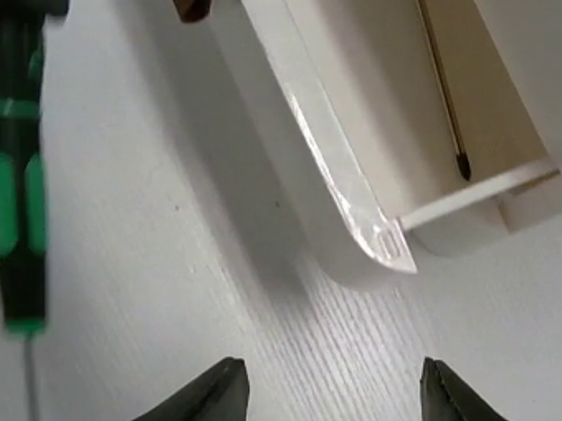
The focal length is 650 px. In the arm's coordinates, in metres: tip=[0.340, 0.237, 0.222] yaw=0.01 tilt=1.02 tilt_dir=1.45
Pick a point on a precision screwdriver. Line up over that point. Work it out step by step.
Precision screwdriver: pixel (10, 187)
Spot straight below the gripper: (265, 378)
Offset right in the image ~ -0.073 m
Offset up in the image ~ 0.040 m
Image right, in the arm's axes = (cos(yaw), sin(yaw)) = (cos(0.01), sin(0.01)) = (1.000, 0.010)
Image up, in the arm's axes = (-sin(yaw), cos(yaw)) = (-0.010, 1.000)
Move = offset right * image right + offset up * image up = -0.073 * (1.000, 0.010) + 0.040 * (-0.010, 1.000) = (-0.073, 0.039) m
Target = tip + move = (0.340, 0.237) + (-0.073, 0.039) = (0.267, 0.276) m
Length of the move = sqrt((-0.073)**2 + 0.039**2) = 0.083 m
Already lined up (within 0.02 m)? 0.083 >= 0.02, so no
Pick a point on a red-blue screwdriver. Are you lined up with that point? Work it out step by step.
Red-blue screwdriver: pixel (430, 55)
Spot straight below the gripper: (265, 378)
Offset right in the image ~ 0.061 m
Offset up in the image ~ 0.143 m
Image right, in the arm's axes = (cos(yaw), sin(yaw)) = (cos(0.01), sin(0.01)) = (1.000, 0.010)
Image up, in the arm's axes = (-sin(yaw), cos(yaw)) = (-0.010, 1.000)
Move = offset right * image right + offset up * image up = 0.061 * (1.000, 0.010) + 0.143 * (-0.010, 1.000) = (0.060, 0.144) m
Target = tip + move = (0.340, 0.237) + (0.060, 0.144) = (0.400, 0.381) m
Length of the move = sqrt(0.060**2 + 0.144**2) = 0.156 m
Lined up (within 0.02 m)? 0.156 >= 0.02, so no
